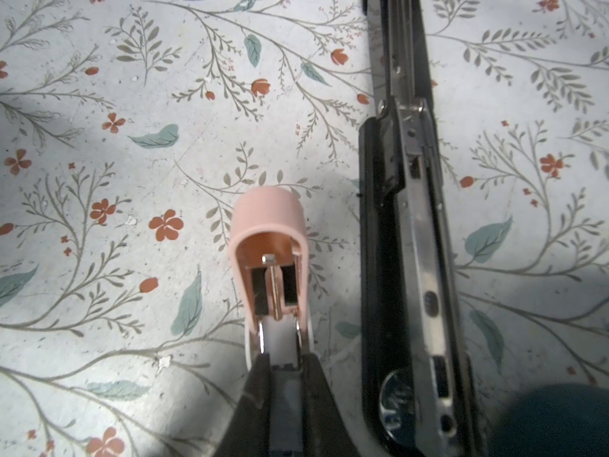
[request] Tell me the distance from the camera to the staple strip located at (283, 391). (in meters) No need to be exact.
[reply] Roughly 0.08 metres.
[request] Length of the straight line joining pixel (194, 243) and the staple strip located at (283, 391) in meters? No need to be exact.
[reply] Roughly 0.08 metres.
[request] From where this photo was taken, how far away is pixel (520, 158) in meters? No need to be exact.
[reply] Roughly 0.15 metres.
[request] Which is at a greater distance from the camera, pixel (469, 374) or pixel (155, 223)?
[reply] Pixel (155, 223).
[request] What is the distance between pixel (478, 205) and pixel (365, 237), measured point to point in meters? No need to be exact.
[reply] Roughly 0.07 metres.
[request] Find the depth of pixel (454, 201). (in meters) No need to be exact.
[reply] Roughly 0.15 metres.
